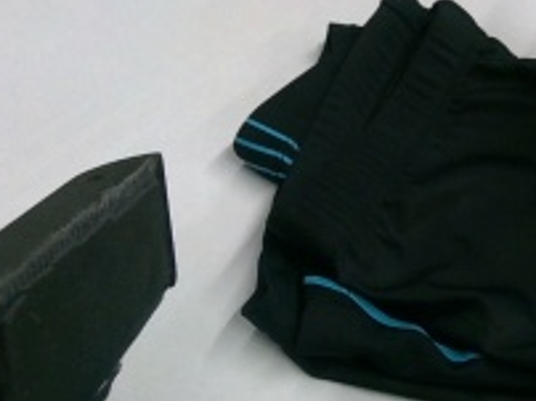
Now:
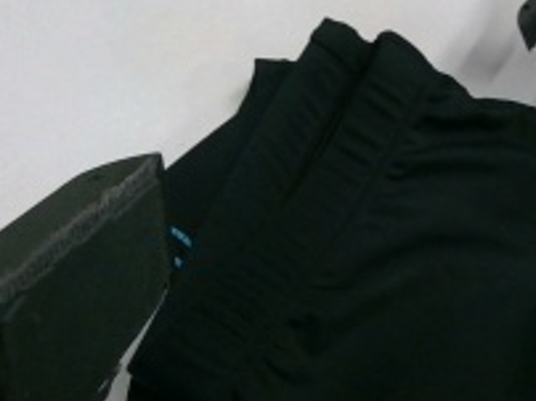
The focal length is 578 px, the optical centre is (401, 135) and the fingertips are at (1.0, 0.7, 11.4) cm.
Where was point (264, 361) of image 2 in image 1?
[367, 226]
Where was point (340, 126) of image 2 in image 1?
[407, 71]
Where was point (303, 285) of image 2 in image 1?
[391, 178]
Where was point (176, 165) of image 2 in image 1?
[273, 98]
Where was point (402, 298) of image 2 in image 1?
[465, 195]
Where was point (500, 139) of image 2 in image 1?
out of view
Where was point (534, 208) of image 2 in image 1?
out of view
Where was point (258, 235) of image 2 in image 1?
[351, 144]
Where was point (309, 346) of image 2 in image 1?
[398, 221]
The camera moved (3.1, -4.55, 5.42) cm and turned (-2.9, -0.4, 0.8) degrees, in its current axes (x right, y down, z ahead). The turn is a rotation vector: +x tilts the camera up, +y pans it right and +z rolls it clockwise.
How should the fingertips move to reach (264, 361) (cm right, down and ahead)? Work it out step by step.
Match in image 1: (367, 226)
Lens distortion: small
Without the rotation = (367, 226) rotated by (2.9, 0.4, -0.8) degrees = (372, 197)
Parallax in y = 197 - 361 = -164 px
Pixels from centre = 197 - 135 = 62 px
Depth = (focal length × move down - pixels from centre × move ahead) / parallax = (578 × (-4.55) - 62 × 5.42) / (-164) = (-2629.9 - 336.04) / (-164) = -2965.94 / (-164) = 18.1 cm
Right of the camera = (x - centre x) × depth / focal length = (264 - 401) × 18.1 / 578 = -4.3 cm
Down from the camera = (y - centre y) × depth / focal length = (361 - 135) × 18.1 / 578 = 7.1 cm
Offset = (right, down, depth) - fingertips = (-4.3, 7.1, 18.1) - (1.0, 0.7, 11.4) = (-5.3, 6.4, 6.7) cm
Between the fingers? no
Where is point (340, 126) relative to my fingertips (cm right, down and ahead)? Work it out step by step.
Match in image 1: (407, 71)
Lens distortion: small
Without the rotation = (407, 71) rotated by (2.9, 0.4, -0.8) degrees = (410, 41)
Parallax in y = 41 - 126 = -85 px
Pixels from centre = 41 - 135 = -94 px
Depth = (focal length × move down - pixels from centre × move ahead) / parallax = (578 × (-4.55) - (-94) × 5.42) / (-85) = (-2629.9 - (-509.48)) / (-85) = -2120.42 / (-85) = 24.9 cm
Right of the camera = (x - centre x) × depth / focal length = (340 - 401) × 24.9 / 578 = -2.6 cm
Down from the camera = (y - centre y) × depth / focal length = (126 - 135) × 24.9 / 578 = -0.4 cm
Offset = (right, down, depth) - fingertips = (-2.6, -0.4, 24.9) - (1.0, 0.7, 11.4) = (-3.6, -1.1, 13.5) cm
Between the fingers? no
